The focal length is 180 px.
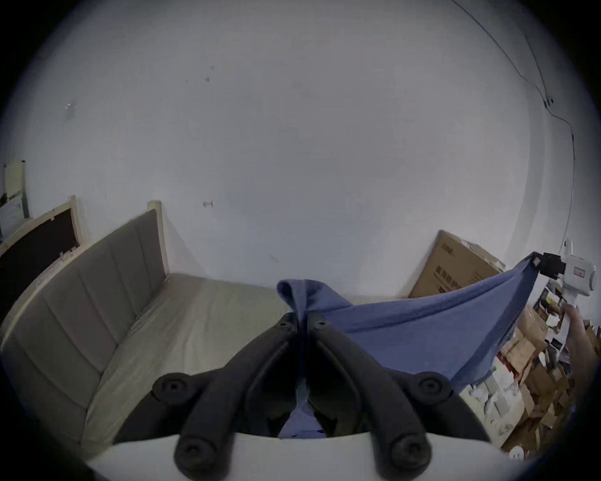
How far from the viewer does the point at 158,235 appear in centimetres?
70.4

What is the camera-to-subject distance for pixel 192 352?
48.3 cm

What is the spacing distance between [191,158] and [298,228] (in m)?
0.565

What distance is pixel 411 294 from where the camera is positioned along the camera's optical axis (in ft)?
3.405

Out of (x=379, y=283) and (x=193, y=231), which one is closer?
(x=193, y=231)

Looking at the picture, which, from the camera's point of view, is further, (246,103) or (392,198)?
(392,198)

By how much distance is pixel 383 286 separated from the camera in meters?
0.995

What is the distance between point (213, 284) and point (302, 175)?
0.676 m

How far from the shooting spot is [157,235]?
0.696 metres

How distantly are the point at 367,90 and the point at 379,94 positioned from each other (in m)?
0.057

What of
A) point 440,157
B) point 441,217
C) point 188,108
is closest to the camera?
point 188,108

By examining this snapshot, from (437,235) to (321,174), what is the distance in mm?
794

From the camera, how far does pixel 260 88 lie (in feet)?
1.737

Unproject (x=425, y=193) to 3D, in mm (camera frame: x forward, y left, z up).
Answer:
(766, -641, 241)

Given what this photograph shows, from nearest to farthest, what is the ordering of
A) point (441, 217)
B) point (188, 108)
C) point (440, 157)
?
1. point (188, 108)
2. point (440, 157)
3. point (441, 217)

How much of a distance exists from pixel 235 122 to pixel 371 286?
106.3 cm

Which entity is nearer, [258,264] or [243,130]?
[243,130]

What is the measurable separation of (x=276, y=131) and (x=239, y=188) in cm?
27.6

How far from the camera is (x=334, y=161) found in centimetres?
68.5

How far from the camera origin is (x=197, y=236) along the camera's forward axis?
30.34 inches

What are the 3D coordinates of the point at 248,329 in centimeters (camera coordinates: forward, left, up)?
(65.1, 21.0, -35.7)

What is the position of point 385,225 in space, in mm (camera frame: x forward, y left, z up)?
(826, -419, 73)

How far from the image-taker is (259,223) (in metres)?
0.773
